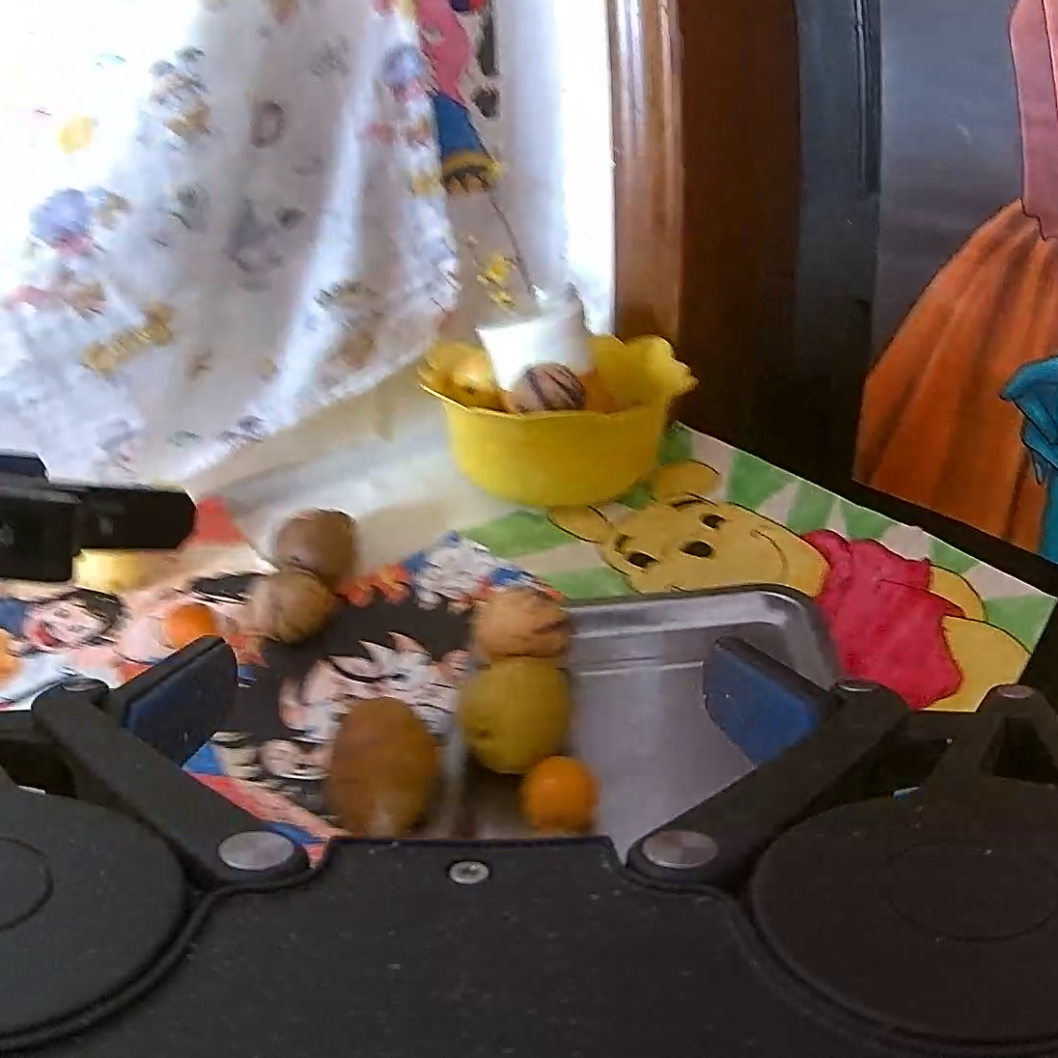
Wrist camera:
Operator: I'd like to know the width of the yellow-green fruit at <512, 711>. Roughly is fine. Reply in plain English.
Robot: I'd put it at 5 cm.
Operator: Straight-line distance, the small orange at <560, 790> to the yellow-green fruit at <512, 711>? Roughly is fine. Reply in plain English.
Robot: Around 4 cm.
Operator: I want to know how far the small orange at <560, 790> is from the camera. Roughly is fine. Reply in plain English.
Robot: About 29 cm from the camera.
